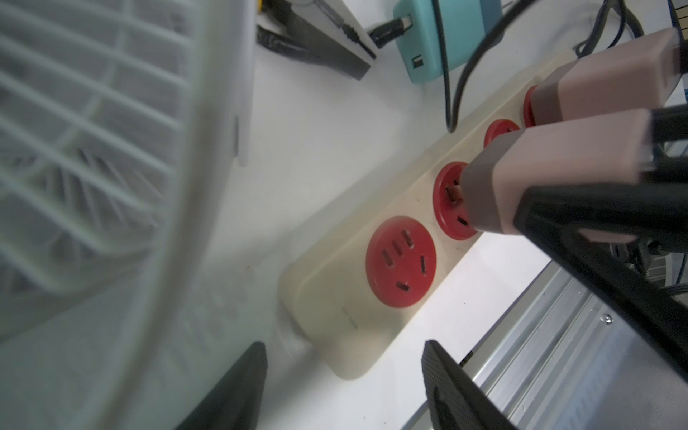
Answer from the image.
1. From the camera's point of view, how much farther is point x=525, y=60 than point x=261, y=293? In cm, please. A rough figure will do. Write numbers in words.
Nine centimetres.
2. From the camera's point of view, how much farther is the metal rail at x=551, y=345 than point x=519, y=116? In cm, please. A rough figure will do. Write numbers in words.
Five centimetres.
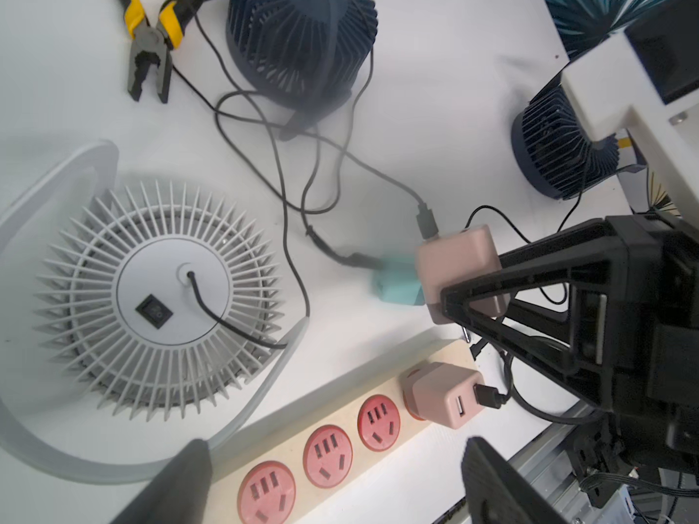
3. From the camera's point of view, how much farther is point x=64, y=111 than point x=594, y=228? In cm, please. A rough figure will do. Write numbers in words.
Six centimetres.
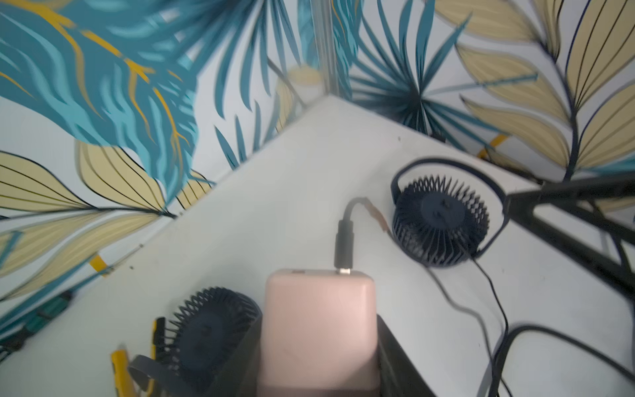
4. From the camera's point of view, how much farther is the dark blue desk fan at x=439, y=220 than the pale pink adapter at x=318, y=306? In cm, please. A rough figure will do. Write numbers in words.
Twenty-five centimetres.
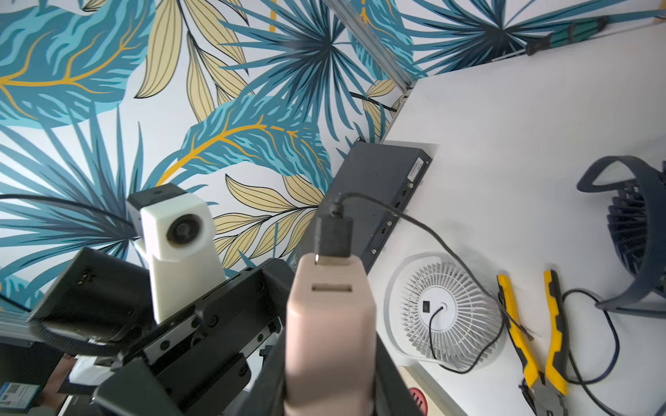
5. From the camera's point of view, how much farther is the round white plastic desk fan at x=437, y=309 than the black USB plug at x=333, y=236? In cm, please. A rough figure will do. Write numbers in words.
Twenty-four centimetres.
